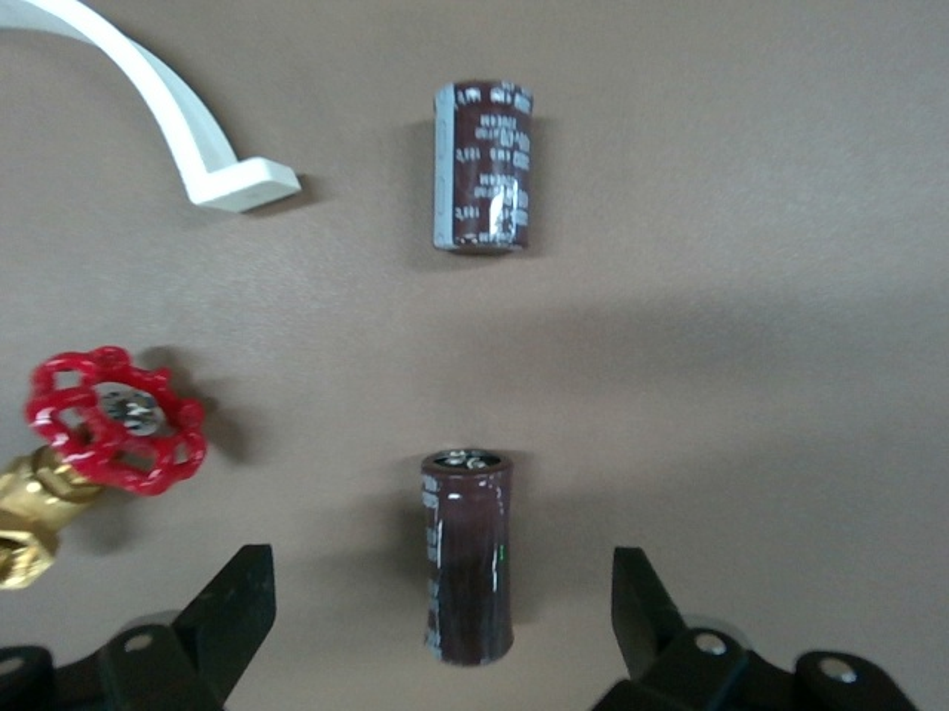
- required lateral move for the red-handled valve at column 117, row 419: left
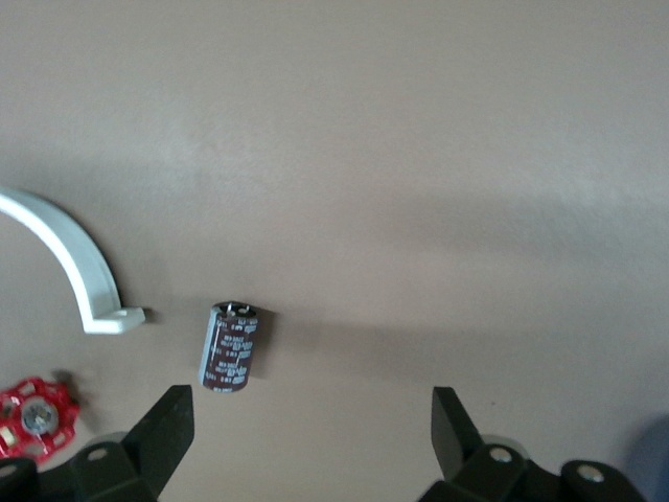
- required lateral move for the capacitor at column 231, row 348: left
